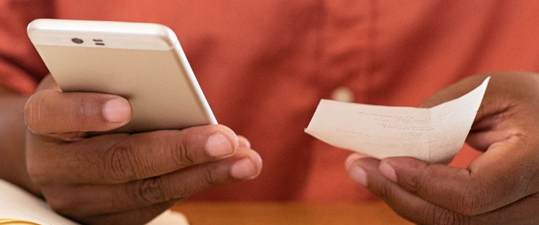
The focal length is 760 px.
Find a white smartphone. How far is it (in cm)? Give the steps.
Location: (124, 69)
Opposite edges: (29, 24), (215, 119)
Size in the image = sqrt((215 - 29)^2 + (119 - 24)^2) = 209 px
Real size ≈ 10.9 cm
Depth = focal length * real size / size in the image = 760 * 10.9 / 209 = 39.6 cm
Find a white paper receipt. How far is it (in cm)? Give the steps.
Location: (399, 127)
Opposite edges: (305, 130), (470, 125)
Size in the image = sqrt((470 - 305)^2 + (130 - 125)^2) = 165 px
Real size ≈ 9.3 cm
Depth = focal length * real size / size in the image = 760 * 9.3 / 165 = 42.8 cm
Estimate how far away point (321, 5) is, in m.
0.571
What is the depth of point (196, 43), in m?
0.590
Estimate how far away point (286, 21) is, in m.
0.579
